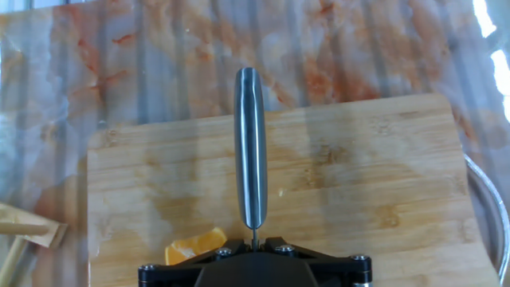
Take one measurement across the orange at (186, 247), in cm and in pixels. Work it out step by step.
True size ≈ 4.9 cm
Endpoints: (165, 256), (223, 233)
Size in the image = √((223 − 165)² + (256 − 233)²) = 62 px
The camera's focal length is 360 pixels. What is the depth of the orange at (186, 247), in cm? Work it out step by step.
Depth = focal length × true size / size in the image = 360 × 4.9 / 62 = 28.5 cm
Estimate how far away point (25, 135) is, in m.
0.347
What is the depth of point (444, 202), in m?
0.308
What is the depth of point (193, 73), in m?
0.362
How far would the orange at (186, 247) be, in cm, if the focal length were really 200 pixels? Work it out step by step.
Depth = focal length × true size / size in the image = 200 × 4.9 / 62 = 15.8 cm
